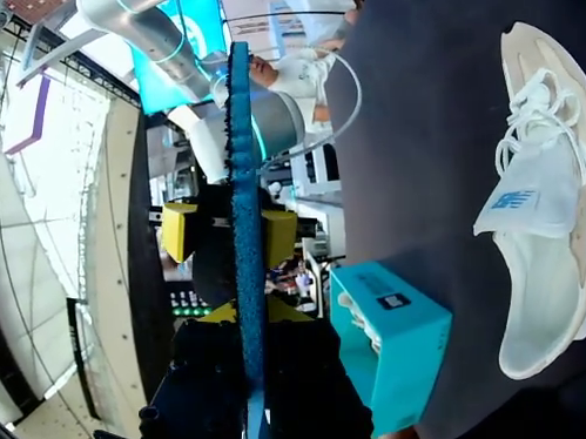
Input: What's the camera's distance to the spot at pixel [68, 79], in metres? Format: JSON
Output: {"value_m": 2.55}
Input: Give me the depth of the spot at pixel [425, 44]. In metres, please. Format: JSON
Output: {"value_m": 0.28}
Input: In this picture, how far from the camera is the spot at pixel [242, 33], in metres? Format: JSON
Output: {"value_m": 2.88}
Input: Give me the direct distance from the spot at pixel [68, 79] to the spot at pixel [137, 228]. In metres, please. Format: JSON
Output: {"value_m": 3.87}
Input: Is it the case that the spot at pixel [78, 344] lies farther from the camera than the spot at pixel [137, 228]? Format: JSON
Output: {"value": false}
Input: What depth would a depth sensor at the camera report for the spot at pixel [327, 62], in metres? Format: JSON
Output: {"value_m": 1.22}
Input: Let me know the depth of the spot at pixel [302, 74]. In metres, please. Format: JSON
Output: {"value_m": 1.22}
